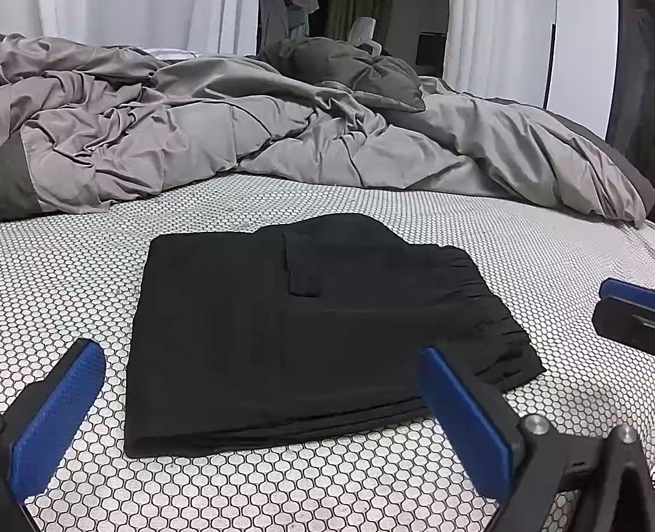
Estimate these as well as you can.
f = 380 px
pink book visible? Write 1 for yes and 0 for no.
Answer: 0
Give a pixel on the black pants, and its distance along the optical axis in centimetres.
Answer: (308, 333), 26.3 centimetres
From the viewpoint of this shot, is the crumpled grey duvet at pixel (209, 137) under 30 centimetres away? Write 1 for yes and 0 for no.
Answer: 0
